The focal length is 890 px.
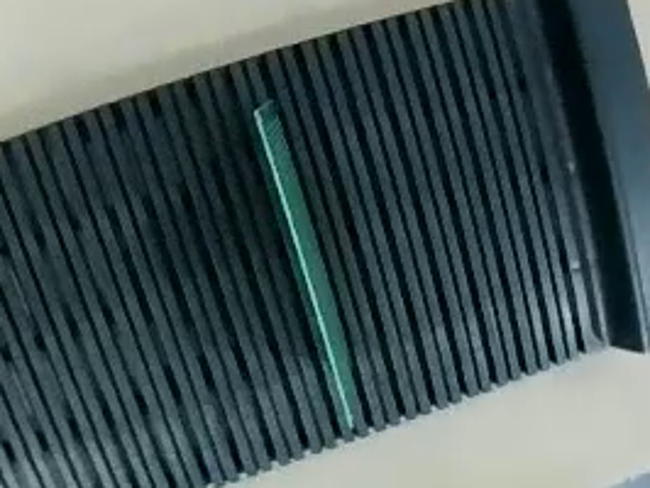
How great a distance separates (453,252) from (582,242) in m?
0.065

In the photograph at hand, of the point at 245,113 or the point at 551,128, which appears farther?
the point at 551,128

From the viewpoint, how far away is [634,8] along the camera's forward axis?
420 millimetres

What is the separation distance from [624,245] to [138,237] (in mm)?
217

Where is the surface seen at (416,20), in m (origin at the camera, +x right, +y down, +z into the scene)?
(0.040, -0.098, 0.373)

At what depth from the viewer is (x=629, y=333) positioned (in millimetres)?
401

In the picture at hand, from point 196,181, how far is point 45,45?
0.091 m

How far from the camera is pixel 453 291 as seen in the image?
15.50 inches

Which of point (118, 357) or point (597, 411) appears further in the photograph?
point (597, 411)

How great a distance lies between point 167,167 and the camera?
1.183ft

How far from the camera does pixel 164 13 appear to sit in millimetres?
372

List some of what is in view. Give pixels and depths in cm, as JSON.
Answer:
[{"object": "thin BCB", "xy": [304, 262], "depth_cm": 36.7}]

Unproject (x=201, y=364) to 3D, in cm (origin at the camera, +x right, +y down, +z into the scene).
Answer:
(-5.4, 5.2, 37.6)

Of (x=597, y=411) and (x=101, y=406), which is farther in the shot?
(x=597, y=411)

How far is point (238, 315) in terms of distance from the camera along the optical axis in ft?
1.234

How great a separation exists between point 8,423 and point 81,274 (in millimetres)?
74

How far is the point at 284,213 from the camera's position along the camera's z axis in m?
0.373

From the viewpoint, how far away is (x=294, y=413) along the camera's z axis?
1.278 feet
